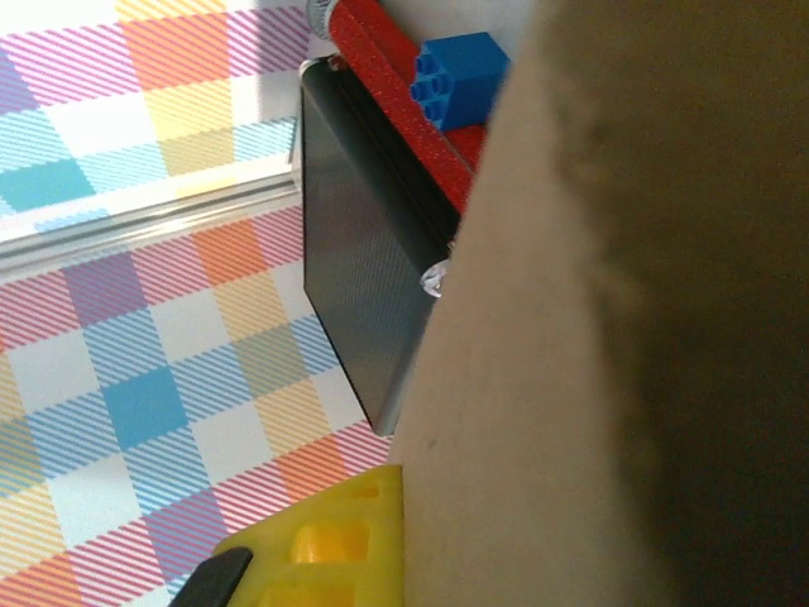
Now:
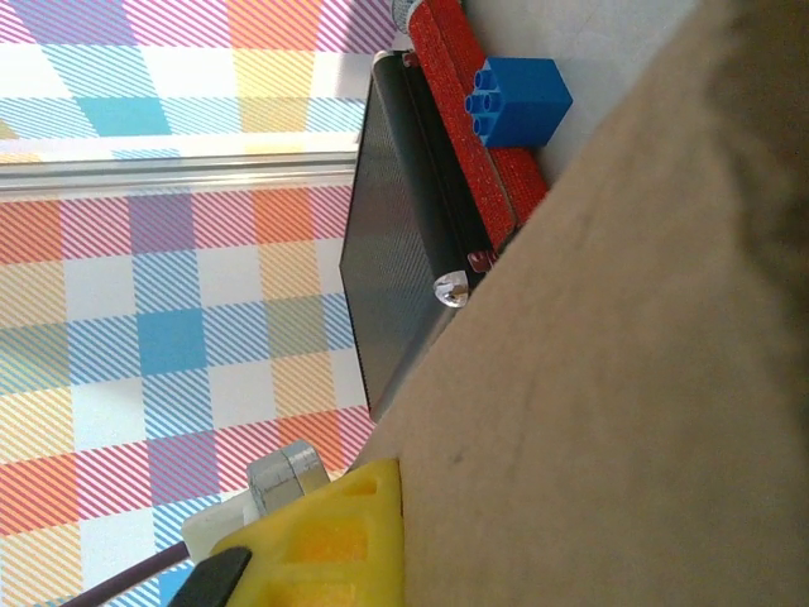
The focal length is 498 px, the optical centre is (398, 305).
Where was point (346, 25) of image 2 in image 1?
[257, 46]
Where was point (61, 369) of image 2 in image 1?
[31, 467]
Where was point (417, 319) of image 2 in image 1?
[408, 319]
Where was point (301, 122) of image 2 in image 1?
[229, 153]
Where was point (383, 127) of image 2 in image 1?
[326, 136]
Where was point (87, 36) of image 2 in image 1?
out of view
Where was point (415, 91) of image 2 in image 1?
[350, 93]
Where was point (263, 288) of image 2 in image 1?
[228, 330]
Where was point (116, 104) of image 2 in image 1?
[29, 174]
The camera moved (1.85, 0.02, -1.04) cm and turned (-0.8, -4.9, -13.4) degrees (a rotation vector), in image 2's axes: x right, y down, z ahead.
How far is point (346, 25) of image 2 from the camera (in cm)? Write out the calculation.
Match in image 1: (257, 46)
Lens distortion: small
Corrected for the turn = (257, 46) rotated by (0.8, 4.9, 13.4) degrees = (364, 21)
Disparity in x = 364 - 346 = 18 px
Pixels from centre = 364 - 398 = -34 px
Depth = (focal length * move right - pixels from centre * move ahead) / disparity = (498 * 1.85 - (-34) * (-1.04)) / 18 = (921.3 - 35.36) / 18 = 885.94 / 18 = 49.2 cm
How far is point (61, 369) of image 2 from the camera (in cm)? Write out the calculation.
Match in image 1: (31, 467)
Lens distortion: small
Corrected for the turn = (31, 467) rotated by (0.8, 4.9, 13.4) degrees = (69, 371)
Disparity in x = 69 - 61 = 8 px, too small to triangulate
Depth ~ 65.7 cm
